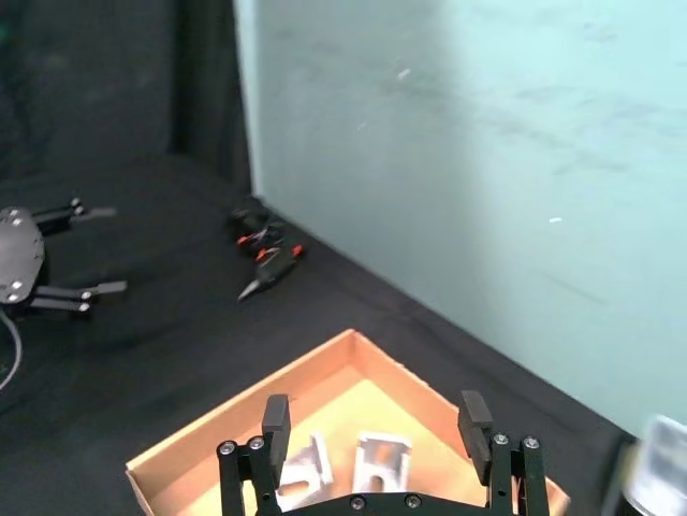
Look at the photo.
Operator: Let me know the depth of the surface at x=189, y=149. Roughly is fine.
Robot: 95 cm.
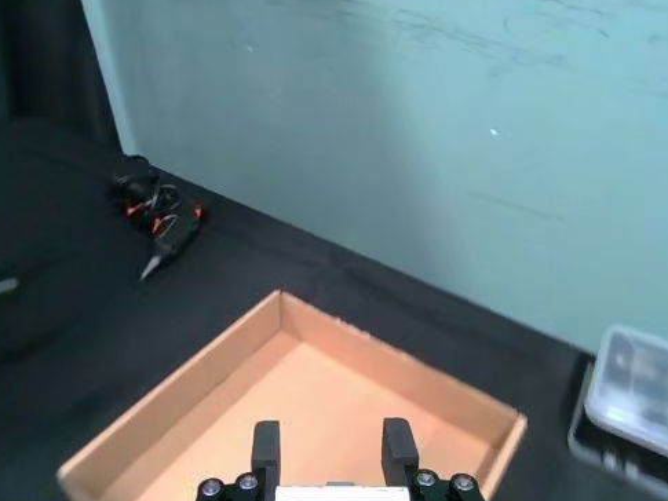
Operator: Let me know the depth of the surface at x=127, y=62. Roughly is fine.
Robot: 103 cm.
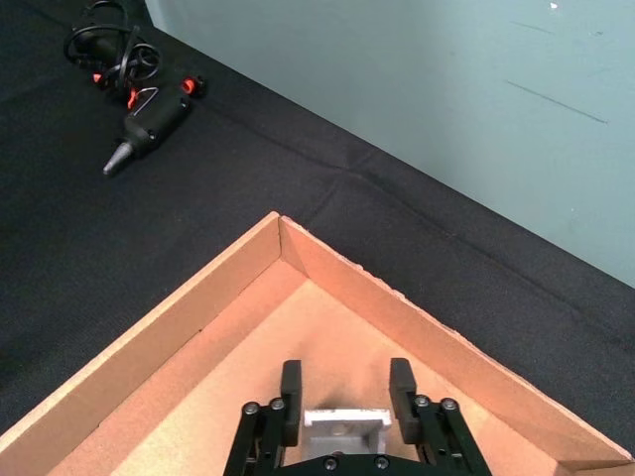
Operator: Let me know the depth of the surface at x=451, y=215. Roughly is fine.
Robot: 28 cm.
